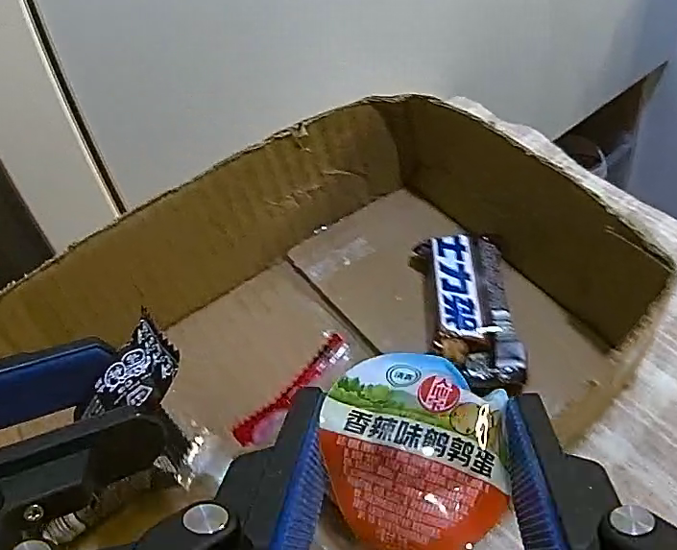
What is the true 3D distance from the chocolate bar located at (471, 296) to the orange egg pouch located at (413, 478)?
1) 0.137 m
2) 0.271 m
1
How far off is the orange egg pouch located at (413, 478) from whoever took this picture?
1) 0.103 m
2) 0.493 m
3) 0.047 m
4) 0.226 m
1
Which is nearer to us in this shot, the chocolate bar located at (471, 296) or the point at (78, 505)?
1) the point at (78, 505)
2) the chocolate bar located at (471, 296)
1
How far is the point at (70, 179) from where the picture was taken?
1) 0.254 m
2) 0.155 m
1
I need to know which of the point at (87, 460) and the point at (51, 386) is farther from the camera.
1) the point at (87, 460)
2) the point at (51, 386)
2
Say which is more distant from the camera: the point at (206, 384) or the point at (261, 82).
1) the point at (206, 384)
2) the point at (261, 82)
2
